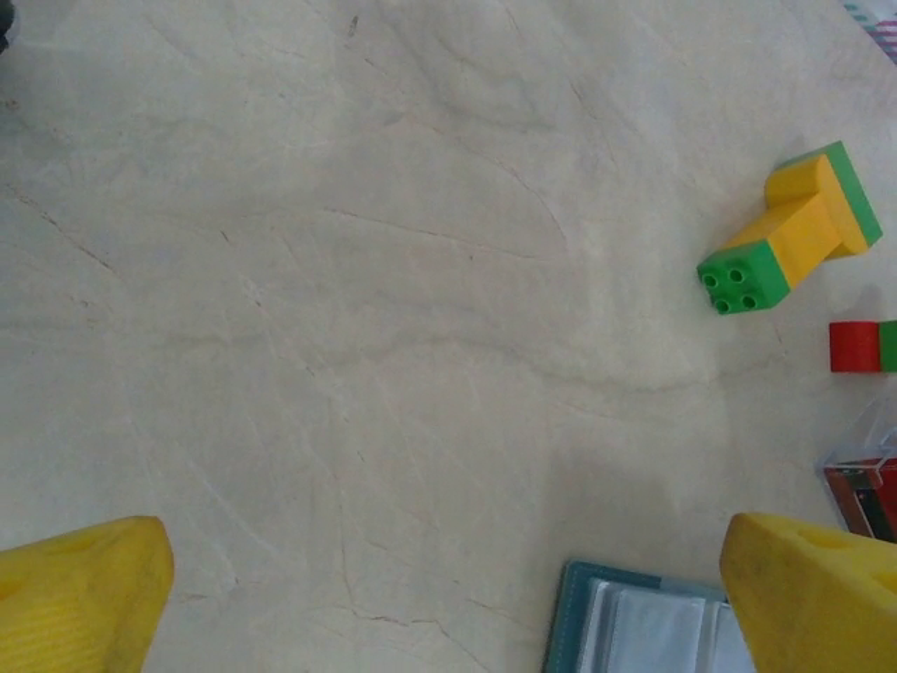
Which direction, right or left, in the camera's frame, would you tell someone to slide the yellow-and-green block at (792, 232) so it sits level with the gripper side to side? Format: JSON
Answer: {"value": "left"}
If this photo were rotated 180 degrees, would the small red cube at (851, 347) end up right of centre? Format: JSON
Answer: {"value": "no"}
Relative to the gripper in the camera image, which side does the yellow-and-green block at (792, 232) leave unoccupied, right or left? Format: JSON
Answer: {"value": "left"}
